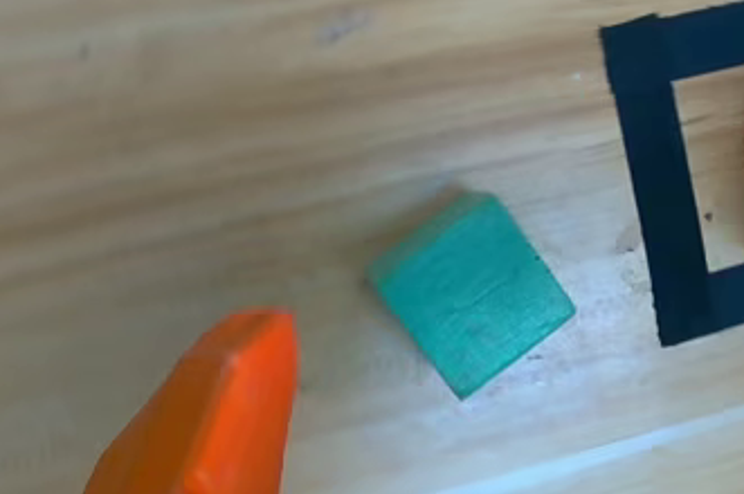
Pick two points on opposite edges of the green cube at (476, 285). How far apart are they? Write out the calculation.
Physical size ≈ 4.0 cm
Edge pixels: (410, 336), (532, 244)
Size in pixels = √((532 - 410)² + (336 - 244)²) = 153 px
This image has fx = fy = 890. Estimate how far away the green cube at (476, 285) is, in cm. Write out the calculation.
Distance from the camera = focal length × physical size / size in pixels = 890 × 4.0 / 153 = 23.3 cm
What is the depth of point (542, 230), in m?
0.276
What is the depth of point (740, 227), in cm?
28.8
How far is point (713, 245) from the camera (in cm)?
28.7
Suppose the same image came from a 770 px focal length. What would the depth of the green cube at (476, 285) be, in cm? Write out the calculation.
Distance from the camera = focal length × physical size / size in pixels = 770 × 4.0 / 153 = 20.1 cm
